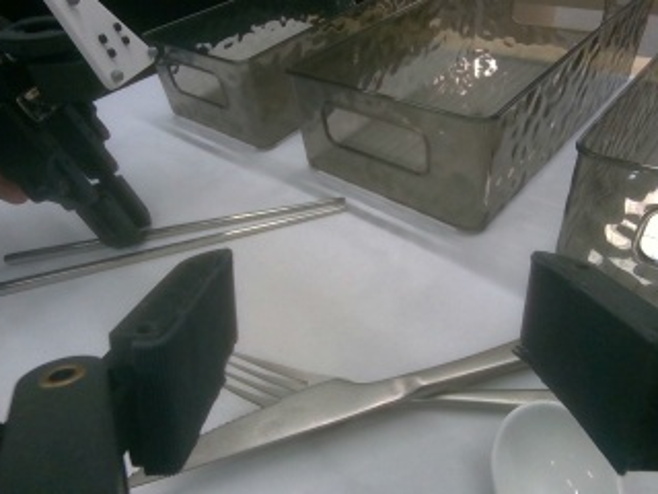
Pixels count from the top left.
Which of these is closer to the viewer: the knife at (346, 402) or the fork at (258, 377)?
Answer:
the knife
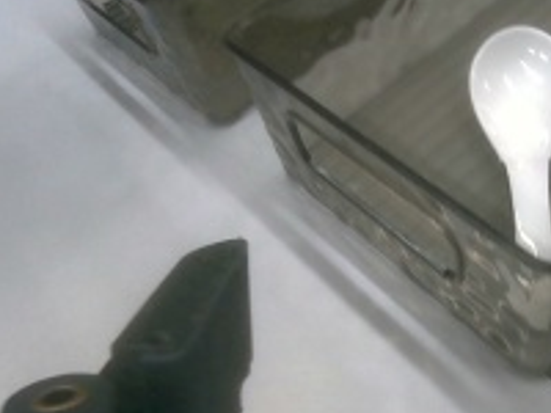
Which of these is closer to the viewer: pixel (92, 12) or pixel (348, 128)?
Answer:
pixel (348, 128)
